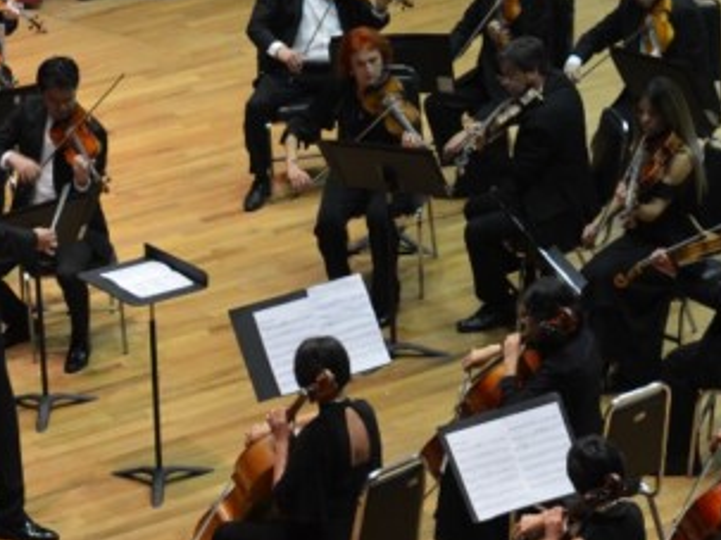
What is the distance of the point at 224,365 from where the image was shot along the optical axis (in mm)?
16951

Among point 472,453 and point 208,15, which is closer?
point 472,453

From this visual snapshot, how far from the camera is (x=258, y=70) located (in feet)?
70.7

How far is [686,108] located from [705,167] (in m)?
1.19

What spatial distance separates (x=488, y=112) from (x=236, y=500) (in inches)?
178

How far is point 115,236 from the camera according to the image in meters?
19.1

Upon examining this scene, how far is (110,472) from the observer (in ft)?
51.2

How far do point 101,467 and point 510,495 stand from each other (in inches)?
138

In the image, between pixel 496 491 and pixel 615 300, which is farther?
pixel 615 300

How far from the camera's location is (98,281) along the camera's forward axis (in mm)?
14694

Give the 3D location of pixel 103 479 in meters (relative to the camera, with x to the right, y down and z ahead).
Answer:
(-0.86, 0.70, 15.52)

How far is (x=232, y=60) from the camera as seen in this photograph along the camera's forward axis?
22.7m

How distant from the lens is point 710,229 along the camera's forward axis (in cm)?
1569

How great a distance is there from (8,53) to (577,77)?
16.4 feet

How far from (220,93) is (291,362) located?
8.29 meters

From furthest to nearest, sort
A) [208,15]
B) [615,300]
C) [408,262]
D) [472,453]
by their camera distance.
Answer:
[208,15] → [408,262] → [615,300] → [472,453]

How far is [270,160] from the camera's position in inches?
768

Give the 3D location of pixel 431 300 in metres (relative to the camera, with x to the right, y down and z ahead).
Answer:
(0.28, 0.12, 17.80)

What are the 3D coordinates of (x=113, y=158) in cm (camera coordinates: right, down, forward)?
(-110, -50, 2057)

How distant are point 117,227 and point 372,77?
2.38 metres

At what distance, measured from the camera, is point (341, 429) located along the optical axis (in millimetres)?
12772

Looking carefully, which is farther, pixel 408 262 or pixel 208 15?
pixel 208 15

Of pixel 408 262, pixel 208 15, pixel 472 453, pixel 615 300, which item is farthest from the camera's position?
pixel 208 15
